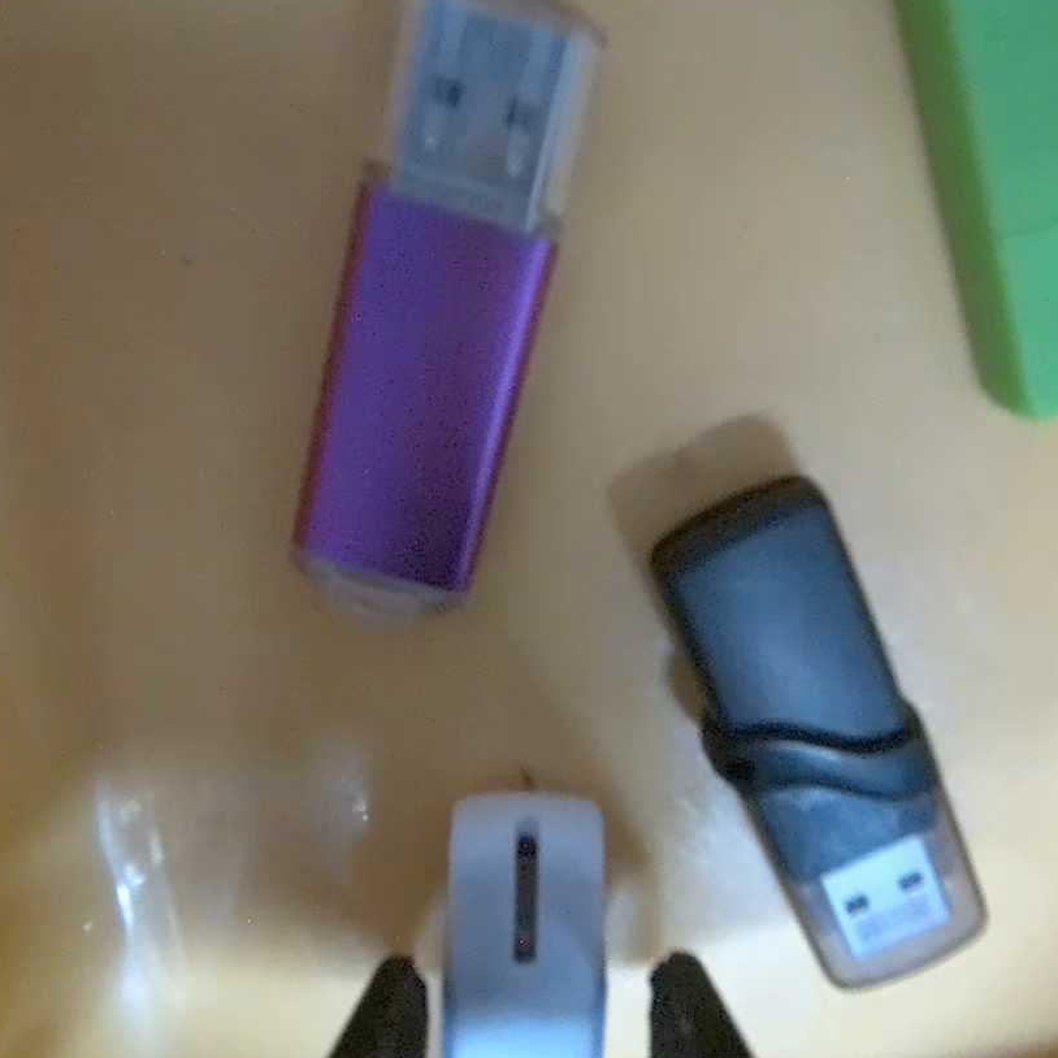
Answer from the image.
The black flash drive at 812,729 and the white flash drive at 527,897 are 33 mm apart.
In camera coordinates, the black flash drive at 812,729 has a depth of 90 mm.
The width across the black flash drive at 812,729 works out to 20 mm.
